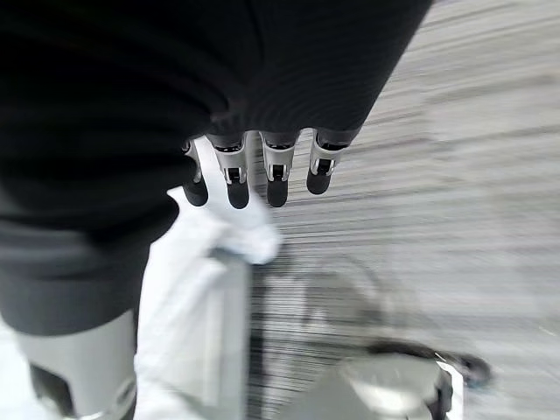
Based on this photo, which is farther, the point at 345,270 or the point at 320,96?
the point at 345,270

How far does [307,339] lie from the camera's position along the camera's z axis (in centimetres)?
64.1

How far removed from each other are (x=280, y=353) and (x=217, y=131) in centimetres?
66.9

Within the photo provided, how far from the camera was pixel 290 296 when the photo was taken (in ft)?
2.182

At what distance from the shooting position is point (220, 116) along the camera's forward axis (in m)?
0.074

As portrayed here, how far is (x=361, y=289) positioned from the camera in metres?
0.612

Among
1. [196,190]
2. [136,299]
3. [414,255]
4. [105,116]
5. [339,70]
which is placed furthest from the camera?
[414,255]

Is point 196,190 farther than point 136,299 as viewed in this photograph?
Yes

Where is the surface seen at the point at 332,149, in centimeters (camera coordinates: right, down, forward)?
(3.5, -4.0, 14.7)

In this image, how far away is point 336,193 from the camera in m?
0.658

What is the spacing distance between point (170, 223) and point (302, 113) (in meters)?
0.051

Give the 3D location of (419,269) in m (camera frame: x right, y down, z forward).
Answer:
(0.320, 0.097, 0.580)

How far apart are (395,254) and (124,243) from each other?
0.626 m

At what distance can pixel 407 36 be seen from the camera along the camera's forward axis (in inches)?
2.40

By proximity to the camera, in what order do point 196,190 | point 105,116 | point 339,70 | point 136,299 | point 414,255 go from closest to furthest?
point 105,116 → point 339,70 → point 136,299 → point 196,190 → point 414,255

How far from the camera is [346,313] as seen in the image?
61.6 cm

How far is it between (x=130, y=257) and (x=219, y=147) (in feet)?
0.275

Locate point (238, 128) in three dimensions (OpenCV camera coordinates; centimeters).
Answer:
(-0.9, -2.9, 8.5)

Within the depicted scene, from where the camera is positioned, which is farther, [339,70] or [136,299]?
[136,299]

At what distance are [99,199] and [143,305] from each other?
331 mm

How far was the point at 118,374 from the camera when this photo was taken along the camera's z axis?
0.071 m

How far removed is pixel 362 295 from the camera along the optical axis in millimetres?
610

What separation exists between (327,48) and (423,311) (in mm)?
629
